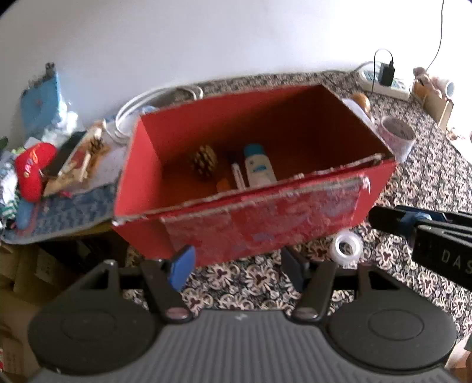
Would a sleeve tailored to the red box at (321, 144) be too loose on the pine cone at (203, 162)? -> yes
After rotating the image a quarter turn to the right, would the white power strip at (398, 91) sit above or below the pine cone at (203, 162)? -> below
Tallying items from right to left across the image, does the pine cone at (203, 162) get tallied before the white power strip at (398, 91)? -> no
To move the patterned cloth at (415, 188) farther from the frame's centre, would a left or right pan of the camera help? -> left
